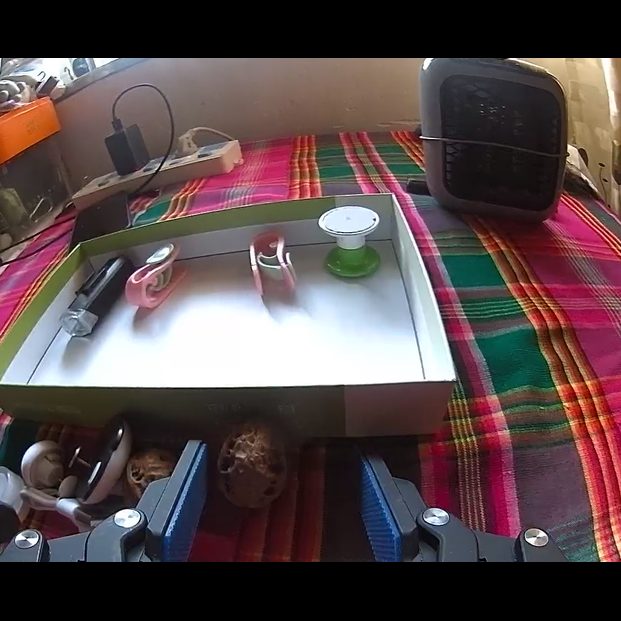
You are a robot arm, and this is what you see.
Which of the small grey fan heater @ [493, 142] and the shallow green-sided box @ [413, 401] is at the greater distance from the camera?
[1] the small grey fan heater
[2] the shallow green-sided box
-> [1]
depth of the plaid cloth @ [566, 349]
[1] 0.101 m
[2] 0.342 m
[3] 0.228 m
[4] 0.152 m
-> [4]
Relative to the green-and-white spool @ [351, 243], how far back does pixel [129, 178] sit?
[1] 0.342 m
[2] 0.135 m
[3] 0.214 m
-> [3]
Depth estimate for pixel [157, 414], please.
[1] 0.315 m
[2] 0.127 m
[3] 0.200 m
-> [2]
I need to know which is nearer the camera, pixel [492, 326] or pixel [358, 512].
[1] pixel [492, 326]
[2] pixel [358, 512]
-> [2]
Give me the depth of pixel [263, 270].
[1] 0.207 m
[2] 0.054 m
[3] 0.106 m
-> [1]
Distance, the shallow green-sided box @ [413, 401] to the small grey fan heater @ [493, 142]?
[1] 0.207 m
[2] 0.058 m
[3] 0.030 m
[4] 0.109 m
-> [1]
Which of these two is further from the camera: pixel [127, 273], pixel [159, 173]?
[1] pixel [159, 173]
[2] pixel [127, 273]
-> [1]
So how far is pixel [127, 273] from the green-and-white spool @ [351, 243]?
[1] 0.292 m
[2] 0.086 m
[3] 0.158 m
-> [3]
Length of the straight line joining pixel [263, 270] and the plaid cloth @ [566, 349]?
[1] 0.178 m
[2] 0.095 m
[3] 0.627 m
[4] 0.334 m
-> [1]
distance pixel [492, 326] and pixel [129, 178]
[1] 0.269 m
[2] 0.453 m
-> [2]
